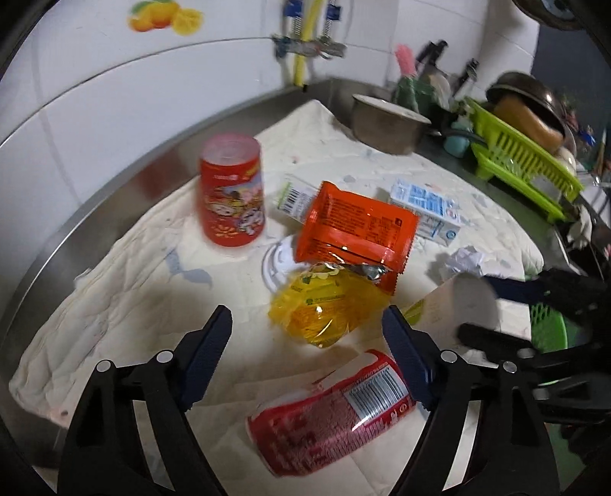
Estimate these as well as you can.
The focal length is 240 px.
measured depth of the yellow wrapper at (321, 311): 18 cm
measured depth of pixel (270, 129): 36 cm
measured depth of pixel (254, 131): 33 cm
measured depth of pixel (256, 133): 34 cm
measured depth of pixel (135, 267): 19 cm
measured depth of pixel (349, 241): 21 cm
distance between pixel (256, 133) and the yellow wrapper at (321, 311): 29 cm
